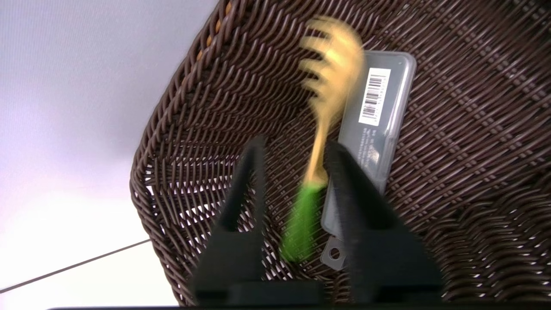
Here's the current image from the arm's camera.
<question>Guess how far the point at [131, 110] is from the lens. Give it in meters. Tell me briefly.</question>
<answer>It's roughly 0.186 m from the lens.</answer>
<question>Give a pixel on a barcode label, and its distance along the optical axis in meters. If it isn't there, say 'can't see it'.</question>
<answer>[374, 96], 0.172 m</answer>
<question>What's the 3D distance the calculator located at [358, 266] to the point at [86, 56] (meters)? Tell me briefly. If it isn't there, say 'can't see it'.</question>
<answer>can't see it</answer>
